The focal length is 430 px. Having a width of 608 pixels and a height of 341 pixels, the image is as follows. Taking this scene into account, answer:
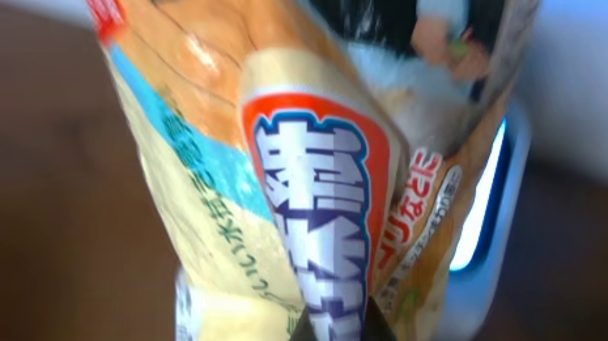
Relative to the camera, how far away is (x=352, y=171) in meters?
0.083

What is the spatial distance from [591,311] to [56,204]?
362 mm

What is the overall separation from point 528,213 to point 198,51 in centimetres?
24.1

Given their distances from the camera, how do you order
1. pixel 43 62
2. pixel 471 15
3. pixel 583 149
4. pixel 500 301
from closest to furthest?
1. pixel 471 15
2. pixel 500 301
3. pixel 583 149
4. pixel 43 62

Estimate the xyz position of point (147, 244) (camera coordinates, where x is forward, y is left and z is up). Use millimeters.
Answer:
(293, 106, -51)

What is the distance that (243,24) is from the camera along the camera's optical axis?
0.358 feet

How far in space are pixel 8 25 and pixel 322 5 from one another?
42.0 centimetres

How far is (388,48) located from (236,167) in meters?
0.052

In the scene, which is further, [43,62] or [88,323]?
[43,62]

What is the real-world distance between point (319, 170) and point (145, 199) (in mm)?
255

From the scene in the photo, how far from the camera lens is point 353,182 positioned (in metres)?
0.083

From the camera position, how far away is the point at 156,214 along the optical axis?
0.991ft

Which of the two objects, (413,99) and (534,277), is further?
(534,277)

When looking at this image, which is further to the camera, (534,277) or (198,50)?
(534,277)

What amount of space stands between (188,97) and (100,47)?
31.3 centimetres

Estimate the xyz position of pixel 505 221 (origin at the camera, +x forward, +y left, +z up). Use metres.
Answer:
(0.196, -0.096, -0.024)

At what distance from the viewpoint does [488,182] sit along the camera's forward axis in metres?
0.200

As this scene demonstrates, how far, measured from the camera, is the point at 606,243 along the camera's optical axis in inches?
10.02

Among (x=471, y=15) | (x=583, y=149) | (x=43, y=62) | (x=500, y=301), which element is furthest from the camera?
(x=43, y=62)

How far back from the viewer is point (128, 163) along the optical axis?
32.4 centimetres

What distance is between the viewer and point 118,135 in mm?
337

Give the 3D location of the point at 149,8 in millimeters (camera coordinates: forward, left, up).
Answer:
(117, 41, 43)

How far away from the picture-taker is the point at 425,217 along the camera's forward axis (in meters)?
0.110
